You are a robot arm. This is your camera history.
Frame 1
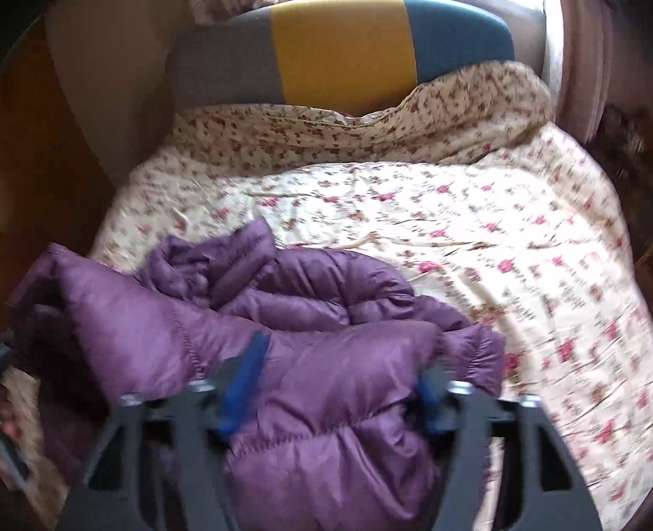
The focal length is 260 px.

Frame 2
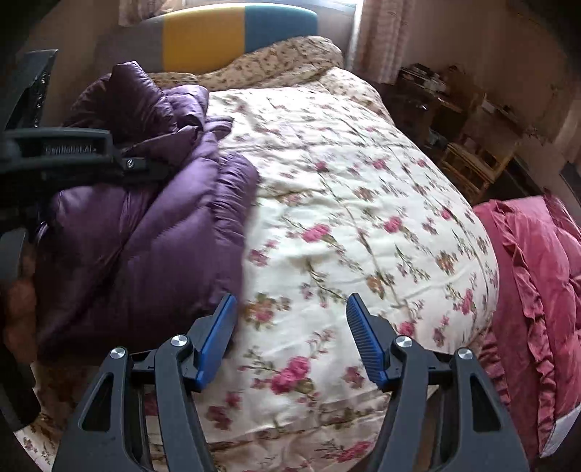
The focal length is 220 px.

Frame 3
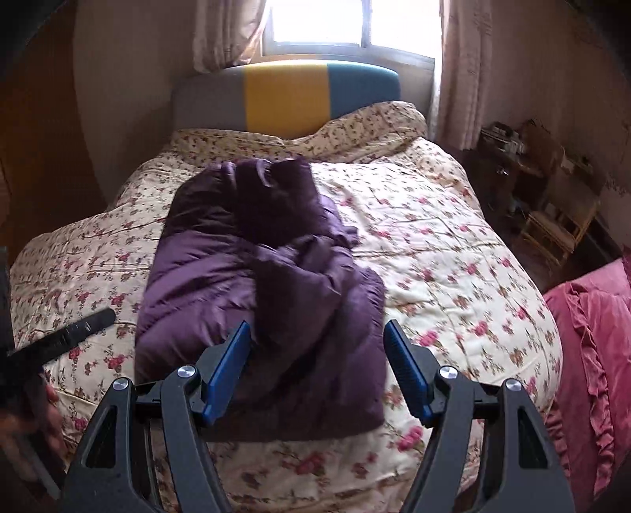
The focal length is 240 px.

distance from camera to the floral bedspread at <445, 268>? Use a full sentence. Measured from the camera, the floral bedspread at <445, 268> is 352 mm away.
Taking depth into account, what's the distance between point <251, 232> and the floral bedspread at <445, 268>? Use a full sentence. The direct distance between point <251, 232> and the floral bedspread at <445, 268> works out to 299 mm.
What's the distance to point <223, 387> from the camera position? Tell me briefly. The camera sees point <223, 387> at a depth of 74 mm.
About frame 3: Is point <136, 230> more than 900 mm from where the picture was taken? No.
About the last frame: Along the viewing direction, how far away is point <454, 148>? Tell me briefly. From the lens, point <454, 148> is about 1145 mm away.
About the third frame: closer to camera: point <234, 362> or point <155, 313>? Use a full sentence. Comparing how far point <234, 362> and point <155, 313> are from the camera, the nearer is point <234, 362>.
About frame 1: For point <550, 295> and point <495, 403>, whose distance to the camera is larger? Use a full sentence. Between point <550, 295> and point <495, 403>, the object deeper in the scene is point <550, 295>.
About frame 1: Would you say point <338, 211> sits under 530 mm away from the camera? Yes.
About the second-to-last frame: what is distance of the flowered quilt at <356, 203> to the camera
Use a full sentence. The scene depth at the flowered quilt at <356, 203> is 235 mm.
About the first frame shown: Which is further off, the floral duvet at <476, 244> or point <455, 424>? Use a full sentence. Of the two, the floral duvet at <476, 244> and point <455, 424>, the farther is the floral duvet at <476, 244>.
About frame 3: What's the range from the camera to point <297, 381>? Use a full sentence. As far as I can tell, point <297, 381> is 175 mm from the camera.
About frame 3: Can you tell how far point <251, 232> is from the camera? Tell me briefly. The camera sees point <251, 232> at a depth of 242 mm.
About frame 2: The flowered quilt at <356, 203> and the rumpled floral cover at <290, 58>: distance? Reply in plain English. Straight-line distance, the flowered quilt at <356, 203> to the rumpled floral cover at <290, 58>: 988 mm.
